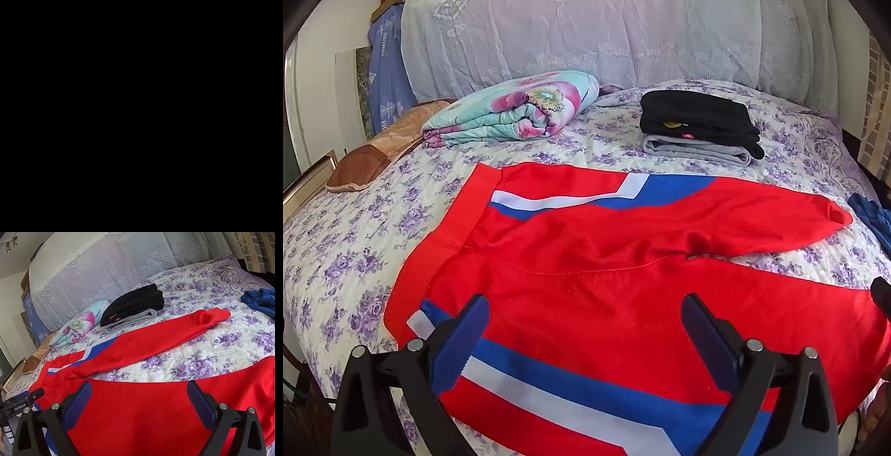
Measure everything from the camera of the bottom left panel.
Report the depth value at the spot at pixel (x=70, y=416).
6.1cm
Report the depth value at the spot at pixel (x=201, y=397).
7.4cm
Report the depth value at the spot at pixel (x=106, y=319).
48.6cm
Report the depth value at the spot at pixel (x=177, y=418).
11.1cm
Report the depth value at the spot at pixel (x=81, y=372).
26.3cm
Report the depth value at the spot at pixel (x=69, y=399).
7.4cm
